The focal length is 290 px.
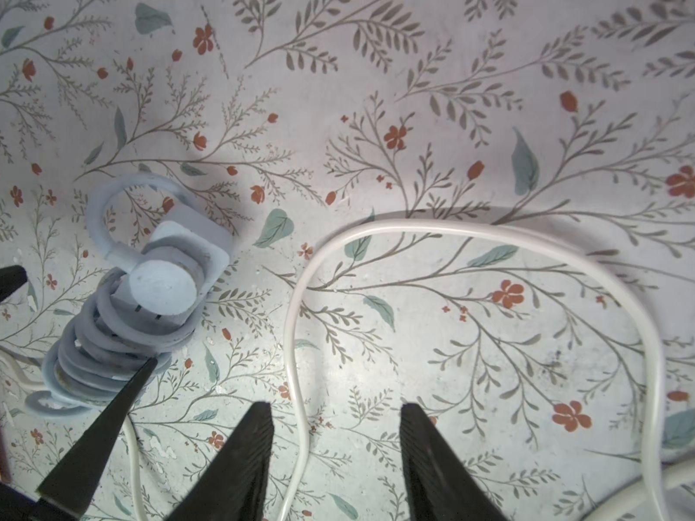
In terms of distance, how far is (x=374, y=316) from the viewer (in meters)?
0.20

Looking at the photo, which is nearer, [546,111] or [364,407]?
[546,111]

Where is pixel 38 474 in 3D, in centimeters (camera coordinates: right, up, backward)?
(-35.9, -23.2, -32.7)

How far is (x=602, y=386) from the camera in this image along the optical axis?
6.72 inches

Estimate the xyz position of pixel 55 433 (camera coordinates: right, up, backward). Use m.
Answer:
(-0.317, -0.175, -0.305)

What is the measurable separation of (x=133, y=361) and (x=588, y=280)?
269 millimetres

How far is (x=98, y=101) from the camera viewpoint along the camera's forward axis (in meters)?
0.22

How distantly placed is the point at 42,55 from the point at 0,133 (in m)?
0.09

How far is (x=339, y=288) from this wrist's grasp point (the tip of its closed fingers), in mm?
106

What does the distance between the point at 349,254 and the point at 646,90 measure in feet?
0.54

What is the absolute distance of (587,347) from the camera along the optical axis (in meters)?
0.17

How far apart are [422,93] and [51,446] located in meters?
0.49

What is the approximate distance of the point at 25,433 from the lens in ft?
1.05

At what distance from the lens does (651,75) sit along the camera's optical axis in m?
0.14

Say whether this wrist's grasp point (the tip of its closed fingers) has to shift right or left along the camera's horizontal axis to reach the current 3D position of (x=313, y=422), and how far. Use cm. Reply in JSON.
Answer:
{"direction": "left", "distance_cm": 2.2}

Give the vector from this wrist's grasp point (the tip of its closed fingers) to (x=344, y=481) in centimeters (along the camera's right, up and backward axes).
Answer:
(0.1, -10.8, -12.9)

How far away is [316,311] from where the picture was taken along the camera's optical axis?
0.20m

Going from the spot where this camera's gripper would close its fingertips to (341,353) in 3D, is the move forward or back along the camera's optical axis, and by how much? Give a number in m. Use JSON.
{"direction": "forward", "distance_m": 0.110}

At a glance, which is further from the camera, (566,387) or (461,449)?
(461,449)

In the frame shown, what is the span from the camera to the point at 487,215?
16.9 centimetres

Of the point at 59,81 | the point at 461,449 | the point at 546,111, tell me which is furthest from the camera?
the point at 59,81

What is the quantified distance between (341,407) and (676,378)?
0.19 metres

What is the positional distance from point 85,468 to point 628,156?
0.965 ft

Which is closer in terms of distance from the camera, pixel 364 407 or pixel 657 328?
pixel 657 328

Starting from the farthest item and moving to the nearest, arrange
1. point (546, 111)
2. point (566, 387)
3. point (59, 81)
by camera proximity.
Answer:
point (59, 81)
point (566, 387)
point (546, 111)

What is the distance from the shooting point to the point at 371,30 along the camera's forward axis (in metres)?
0.17

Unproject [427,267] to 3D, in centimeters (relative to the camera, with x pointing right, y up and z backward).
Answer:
(4.9, -0.4, -18.1)
